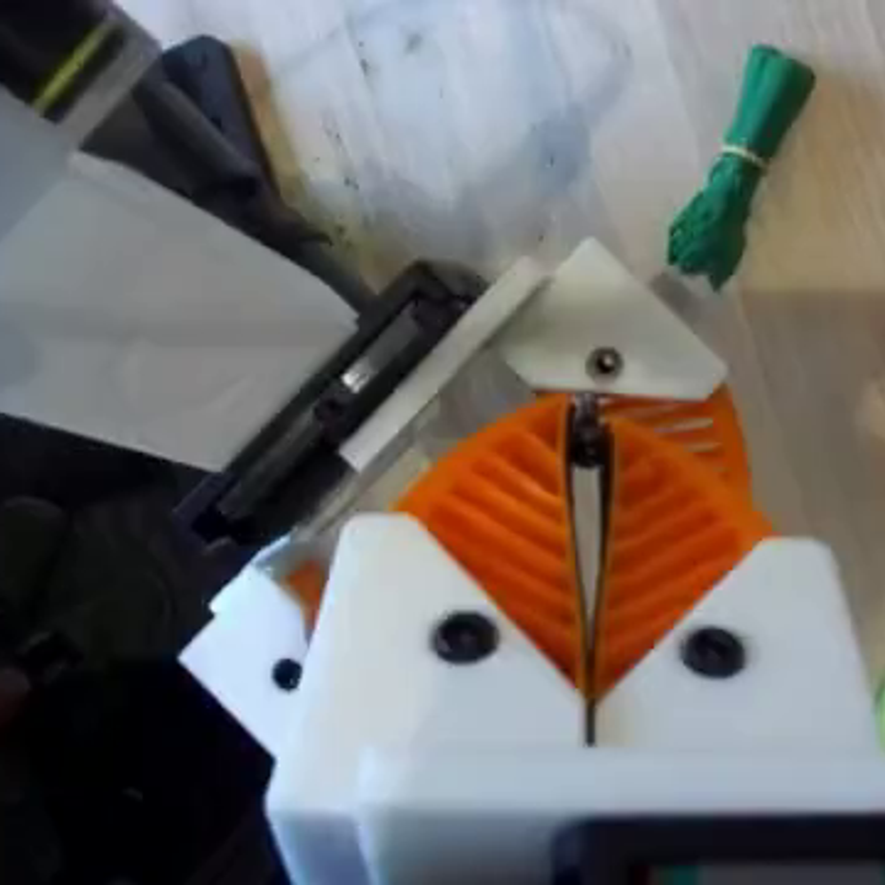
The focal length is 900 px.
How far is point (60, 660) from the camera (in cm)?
136.1
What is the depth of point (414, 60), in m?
0.418
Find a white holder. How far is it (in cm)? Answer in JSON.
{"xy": [593, 345], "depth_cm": 23.8}
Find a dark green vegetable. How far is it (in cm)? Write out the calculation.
Position in the image: (736, 161)
Endpoints: (691, 276), (788, 55)
Size in the image = √((788 - 691)² + (276 - 55)²) = 241 px
Actual size ≈ 9.6 cm
Distance from the camera = focal length × actual size / size in the image = 900 × 9.6 / 241 = 35.9 cm
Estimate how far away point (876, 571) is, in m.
0.406
